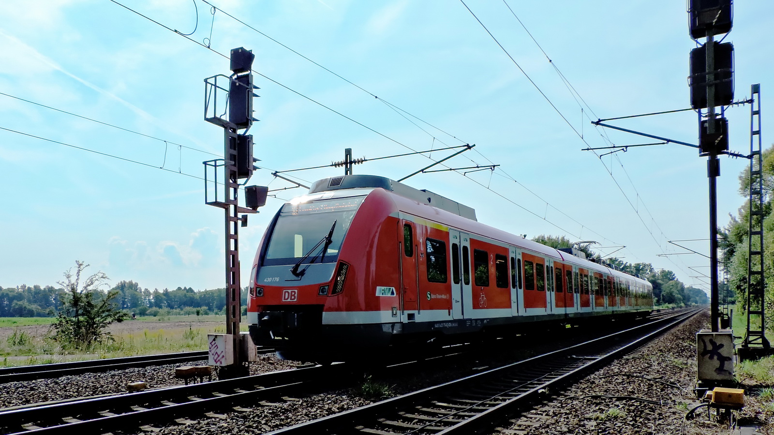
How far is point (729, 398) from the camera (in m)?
6.914
